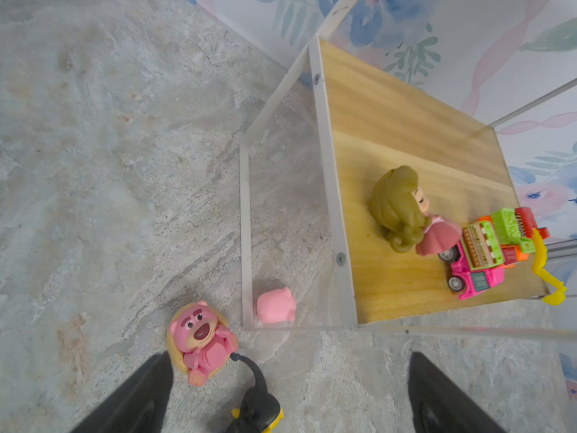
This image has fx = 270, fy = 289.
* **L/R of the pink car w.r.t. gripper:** Right.
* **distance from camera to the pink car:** 0.197 m.
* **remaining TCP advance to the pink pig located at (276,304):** 0.148 m.
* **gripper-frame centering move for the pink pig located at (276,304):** 0.009 m to the left; 0.117 m down.
